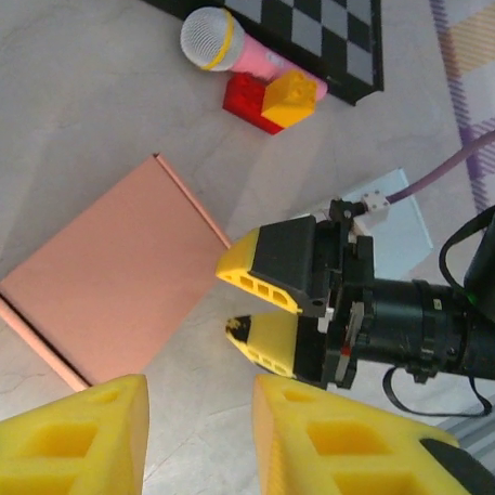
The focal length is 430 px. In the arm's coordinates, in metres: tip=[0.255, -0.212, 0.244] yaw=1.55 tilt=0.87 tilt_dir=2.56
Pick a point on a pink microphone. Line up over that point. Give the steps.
Pink microphone: pixel (215, 40)
Spot straight below the gripper: (15, 364)
Offset right in the picture: about 0.125 m
Offset up in the picture: about 0.262 m
Picture right, in the arm's axes = (cos(yaw), sin(yaw)) = (cos(1.55), sin(1.55)) = (0.021, 1.000)
Picture up, in the arm's axes = (-sin(yaw), cos(yaw)) = (-1.000, 0.021)
Move = offset right * picture right + offset up * picture up = 0.125 * (0.021, 1.000) + 0.262 * (-1.000, 0.021) = (-0.259, 0.131) m
New position = tip + move = (0.255, -0.212) + (-0.259, 0.131) = (-0.004, -0.081) m
Distance to move = sqrt((-0.259)^2 + 0.131^2) = 0.290 m
Already lined up (within 0.02 m)? 0.290 >= 0.02, so no
